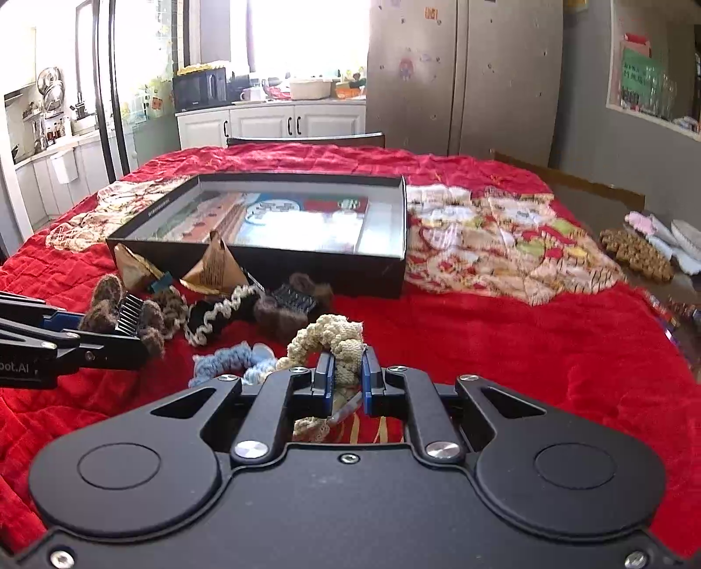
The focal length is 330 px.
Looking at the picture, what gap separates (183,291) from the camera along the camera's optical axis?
279 mm

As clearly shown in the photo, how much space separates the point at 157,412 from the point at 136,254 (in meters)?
0.288

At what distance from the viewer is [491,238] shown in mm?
362

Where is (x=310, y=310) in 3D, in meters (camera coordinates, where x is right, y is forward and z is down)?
(-0.027, 0.227, 0.025)

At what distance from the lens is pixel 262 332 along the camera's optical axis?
0.232 m

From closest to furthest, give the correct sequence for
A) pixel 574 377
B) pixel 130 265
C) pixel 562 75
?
pixel 574 377 → pixel 130 265 → pixel 562 75

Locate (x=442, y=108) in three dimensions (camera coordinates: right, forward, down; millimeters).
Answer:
(417, 1276, -746)

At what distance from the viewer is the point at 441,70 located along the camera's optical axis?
3.868 feet

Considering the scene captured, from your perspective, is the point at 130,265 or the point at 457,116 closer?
the point at 130,265

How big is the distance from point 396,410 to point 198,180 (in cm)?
48.3

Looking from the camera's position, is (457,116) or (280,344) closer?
(280,344)

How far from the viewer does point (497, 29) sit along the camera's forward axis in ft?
3.300

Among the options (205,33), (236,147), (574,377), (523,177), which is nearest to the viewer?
(574,377)

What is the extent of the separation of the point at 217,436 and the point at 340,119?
6.225ft

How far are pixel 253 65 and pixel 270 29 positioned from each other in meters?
0.316

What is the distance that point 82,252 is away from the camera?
343mm

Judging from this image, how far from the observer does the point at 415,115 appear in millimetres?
1320

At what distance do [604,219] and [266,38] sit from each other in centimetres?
241.1

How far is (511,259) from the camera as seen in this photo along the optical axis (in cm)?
32.9

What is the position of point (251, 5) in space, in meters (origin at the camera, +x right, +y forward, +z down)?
(-0.723, 1.719, -2.014)

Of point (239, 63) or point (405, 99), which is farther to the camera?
point (239, 63)

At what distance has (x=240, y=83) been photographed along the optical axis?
1.831 m

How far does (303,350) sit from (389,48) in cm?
145.9
